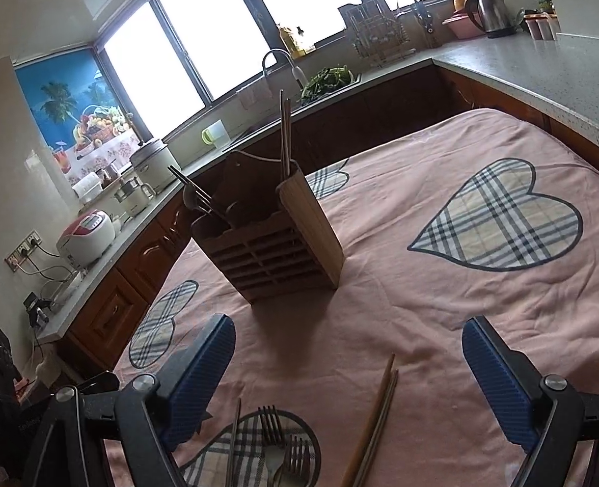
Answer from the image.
Does the gap between the lens and the table near 569,341 exceed 96 millimetres? Answer yes or no.
Yes
Does the spot at pixel 588,275 appear deeper in the image than the wooden holder near 271,234? Answer yes or no.
No
The spot at pixel 385,110 — depth?
1296 millimetres
